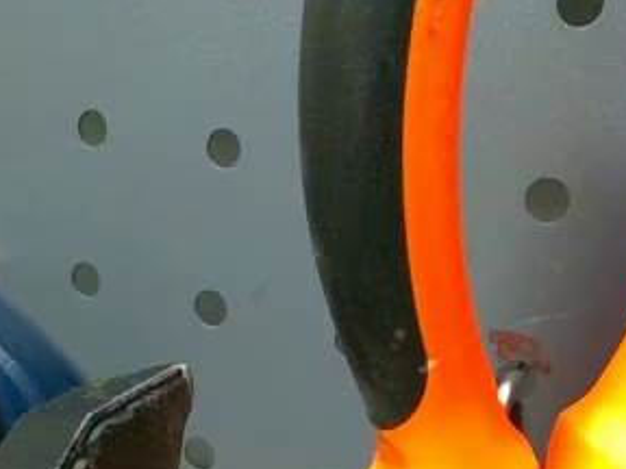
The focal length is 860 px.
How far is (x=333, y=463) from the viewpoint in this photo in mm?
136

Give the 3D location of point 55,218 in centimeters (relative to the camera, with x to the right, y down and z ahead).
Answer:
(-4.4, -0.2, 15.6)

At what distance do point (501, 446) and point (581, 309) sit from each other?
0.033m

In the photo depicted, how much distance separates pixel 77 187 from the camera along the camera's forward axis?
0.153 metres

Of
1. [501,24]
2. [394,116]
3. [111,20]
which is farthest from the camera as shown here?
[111,20]

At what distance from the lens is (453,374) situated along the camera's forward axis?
80 millimetres

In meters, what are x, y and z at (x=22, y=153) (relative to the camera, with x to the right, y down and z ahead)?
(-0.050, -0.014, 0.158)

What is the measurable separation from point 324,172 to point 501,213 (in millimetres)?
51

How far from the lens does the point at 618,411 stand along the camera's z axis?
0.299 ft

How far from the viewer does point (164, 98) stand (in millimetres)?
143

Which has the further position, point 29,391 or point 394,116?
point 29,391

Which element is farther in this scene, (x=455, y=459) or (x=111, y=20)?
(x=111, y=20)

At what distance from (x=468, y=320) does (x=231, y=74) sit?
0.071 meters

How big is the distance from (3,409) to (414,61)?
91 millimetres

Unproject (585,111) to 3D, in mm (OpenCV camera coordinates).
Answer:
(35, -16, 111)

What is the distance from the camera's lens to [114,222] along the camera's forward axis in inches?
5.92

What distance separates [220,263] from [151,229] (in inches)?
0.56

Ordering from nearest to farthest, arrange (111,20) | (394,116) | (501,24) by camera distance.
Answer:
(394,116) → (501,24) → (111,20)

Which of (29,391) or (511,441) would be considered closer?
(511,441)

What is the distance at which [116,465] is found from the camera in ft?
0.257

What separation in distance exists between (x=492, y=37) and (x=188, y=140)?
0.052 metres

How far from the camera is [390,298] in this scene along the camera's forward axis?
0.246ft

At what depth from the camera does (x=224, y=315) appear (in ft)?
0.467
